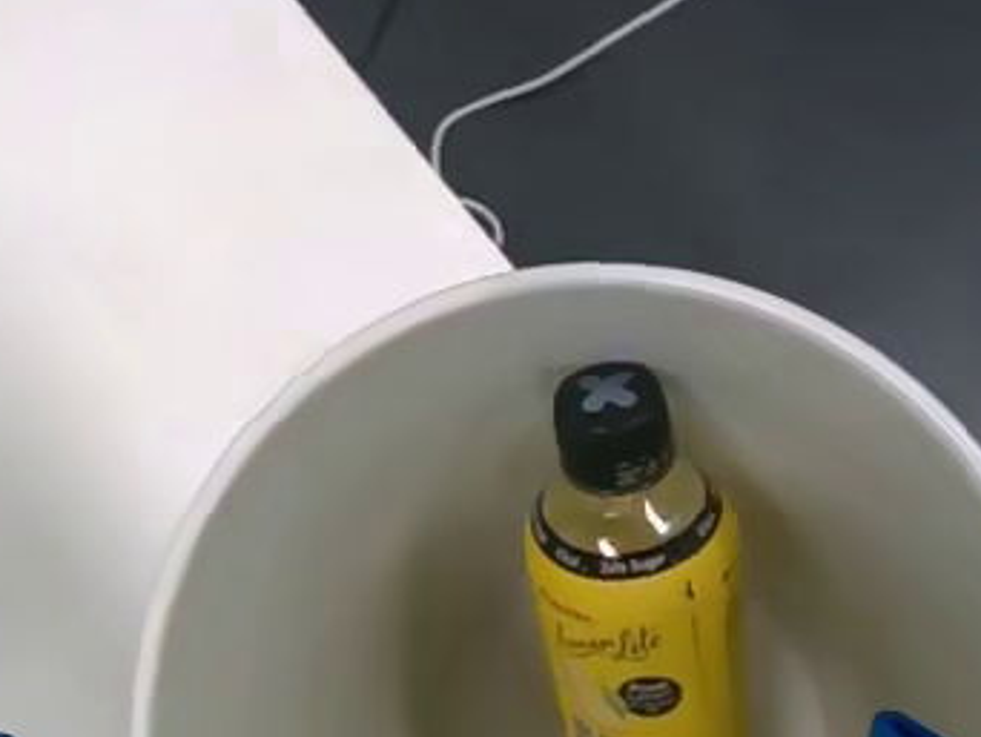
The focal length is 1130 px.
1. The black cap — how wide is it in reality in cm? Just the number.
2.9
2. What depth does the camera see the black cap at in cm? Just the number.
28.9
